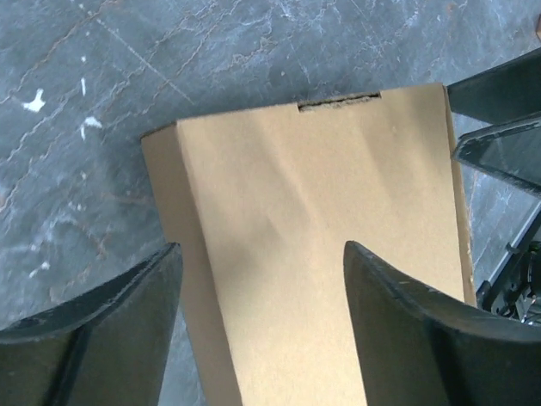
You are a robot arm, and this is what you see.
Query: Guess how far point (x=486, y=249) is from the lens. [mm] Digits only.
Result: 403
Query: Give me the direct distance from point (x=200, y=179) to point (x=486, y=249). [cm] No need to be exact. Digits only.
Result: 37
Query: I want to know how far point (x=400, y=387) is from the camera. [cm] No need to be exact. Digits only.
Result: 9
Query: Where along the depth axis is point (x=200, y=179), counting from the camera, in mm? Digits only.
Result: 149
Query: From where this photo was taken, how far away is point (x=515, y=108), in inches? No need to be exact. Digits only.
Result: 9
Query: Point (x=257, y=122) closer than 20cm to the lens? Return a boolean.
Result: true
